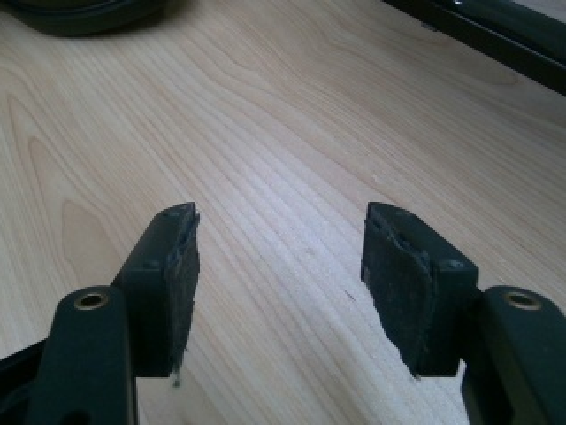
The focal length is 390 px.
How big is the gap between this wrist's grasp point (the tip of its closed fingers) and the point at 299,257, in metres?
0.06

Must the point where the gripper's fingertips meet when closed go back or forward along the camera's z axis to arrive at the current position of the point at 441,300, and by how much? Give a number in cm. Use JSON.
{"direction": "back", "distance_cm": 3.9}

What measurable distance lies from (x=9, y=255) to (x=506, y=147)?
248 mm

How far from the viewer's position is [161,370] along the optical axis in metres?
0.07

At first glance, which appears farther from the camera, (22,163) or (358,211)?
(22,163)

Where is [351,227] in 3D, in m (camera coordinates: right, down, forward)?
(0.030, 0.007, 0.175)

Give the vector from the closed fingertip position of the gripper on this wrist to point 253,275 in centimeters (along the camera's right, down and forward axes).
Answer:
(-1.2, 2.1, 5.5)

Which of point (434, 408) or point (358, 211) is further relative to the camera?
point (358, 211)

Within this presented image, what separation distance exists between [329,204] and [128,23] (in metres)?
0.20

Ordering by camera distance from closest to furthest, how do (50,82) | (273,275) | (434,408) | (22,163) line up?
(434,408), (273,275), (22,163), (50,82)

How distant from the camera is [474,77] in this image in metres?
0.21

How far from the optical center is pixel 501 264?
0.16m

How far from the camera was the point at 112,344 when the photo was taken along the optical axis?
0.06 meters

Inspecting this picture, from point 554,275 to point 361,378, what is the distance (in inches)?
3.37

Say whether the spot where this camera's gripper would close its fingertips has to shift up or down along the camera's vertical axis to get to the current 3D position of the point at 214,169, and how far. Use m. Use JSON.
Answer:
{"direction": "up", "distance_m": 0.029}

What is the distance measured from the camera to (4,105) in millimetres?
238

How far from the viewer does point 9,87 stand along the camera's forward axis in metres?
0.25

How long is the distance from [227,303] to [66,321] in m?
0.10

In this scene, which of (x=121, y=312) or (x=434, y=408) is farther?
(x=434, y=408)

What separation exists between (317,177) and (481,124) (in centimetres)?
8.5

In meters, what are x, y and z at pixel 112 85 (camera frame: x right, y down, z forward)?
(-0.109, -0.081, 0.236)

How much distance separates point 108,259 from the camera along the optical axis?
17.7cm

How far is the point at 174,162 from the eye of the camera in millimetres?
202

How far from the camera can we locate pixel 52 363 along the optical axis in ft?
0.17

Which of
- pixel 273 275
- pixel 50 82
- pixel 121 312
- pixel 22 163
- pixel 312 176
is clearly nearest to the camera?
pixel 121 312

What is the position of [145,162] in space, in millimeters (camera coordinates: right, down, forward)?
(-75, -27, 204)

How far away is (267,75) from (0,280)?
179 mm
